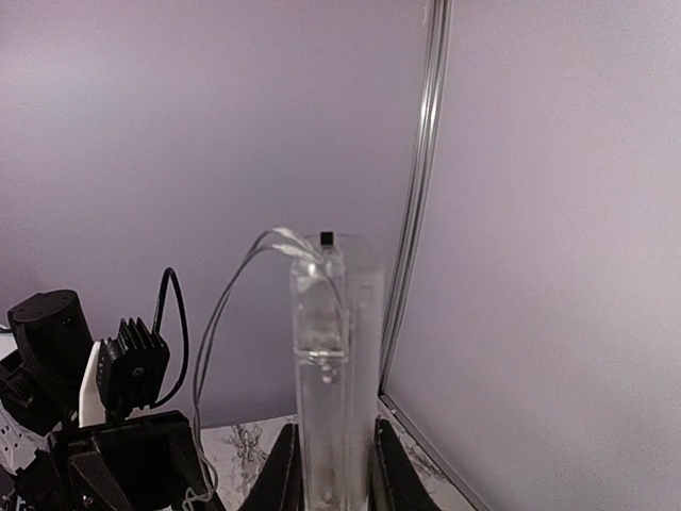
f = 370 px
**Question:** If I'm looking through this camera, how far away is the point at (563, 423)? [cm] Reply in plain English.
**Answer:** It's about 45.2 cm away.

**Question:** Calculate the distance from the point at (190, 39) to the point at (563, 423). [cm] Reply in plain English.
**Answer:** They're about 83.9 cm apart.

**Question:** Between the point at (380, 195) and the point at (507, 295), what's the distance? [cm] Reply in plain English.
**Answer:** That's roughly 32.4 cm.

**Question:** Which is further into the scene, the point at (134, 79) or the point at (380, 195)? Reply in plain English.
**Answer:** The point at (380, 195), I'd say.

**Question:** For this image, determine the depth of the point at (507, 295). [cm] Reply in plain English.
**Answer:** Depth: 57.1 cm.

